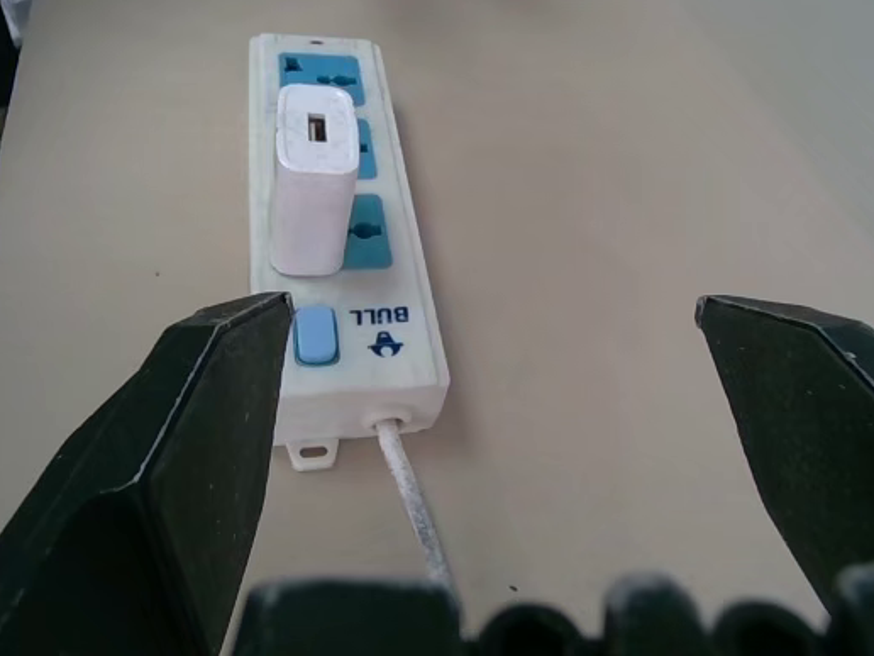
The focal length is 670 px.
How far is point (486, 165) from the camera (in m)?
0.32
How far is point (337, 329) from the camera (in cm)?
20.6
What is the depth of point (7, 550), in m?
0.05
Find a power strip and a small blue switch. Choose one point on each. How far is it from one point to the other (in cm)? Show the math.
Power strip: at (363, 366), depth ≈ 20.1 cm
Small blue switch: at (314, 321), depth ≈ 20.3 cm
Difference across the image ≈ 2.0 cm
Depth difference = 20.3 − 20.1 = 0.2 cm
Distance = √(difference across the image² + depth difference²) = √(2.0² + 0.2²) = 2.0 cm
